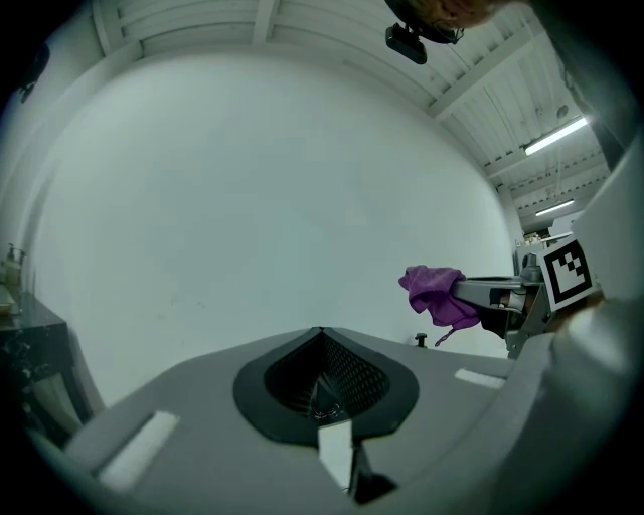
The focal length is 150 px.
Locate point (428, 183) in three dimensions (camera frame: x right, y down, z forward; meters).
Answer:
(0.548, -0.378, 0.654)

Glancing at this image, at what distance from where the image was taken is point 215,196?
0.33 m

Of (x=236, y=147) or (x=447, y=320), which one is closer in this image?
(x=447, y=320)

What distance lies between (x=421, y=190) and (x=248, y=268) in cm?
78.2

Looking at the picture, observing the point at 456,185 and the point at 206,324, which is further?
the point at 456,185

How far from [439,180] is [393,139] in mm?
363

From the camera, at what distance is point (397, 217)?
1.722 feet

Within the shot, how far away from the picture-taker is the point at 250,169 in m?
0.37

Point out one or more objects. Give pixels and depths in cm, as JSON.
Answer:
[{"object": "cloth", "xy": [437, 297], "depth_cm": 18.1}]

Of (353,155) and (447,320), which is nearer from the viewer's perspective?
(447,320)

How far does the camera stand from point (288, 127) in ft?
1.44

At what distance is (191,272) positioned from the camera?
0.941 ft

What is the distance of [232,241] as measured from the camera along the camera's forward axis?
331 mm

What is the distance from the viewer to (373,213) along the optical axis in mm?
487

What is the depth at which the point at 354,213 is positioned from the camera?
46.0 cm

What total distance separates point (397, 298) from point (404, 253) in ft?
0.52

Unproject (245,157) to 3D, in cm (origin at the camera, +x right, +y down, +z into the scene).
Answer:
(-22.8, -29.0, 37.1)

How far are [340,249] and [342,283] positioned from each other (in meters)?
0.09
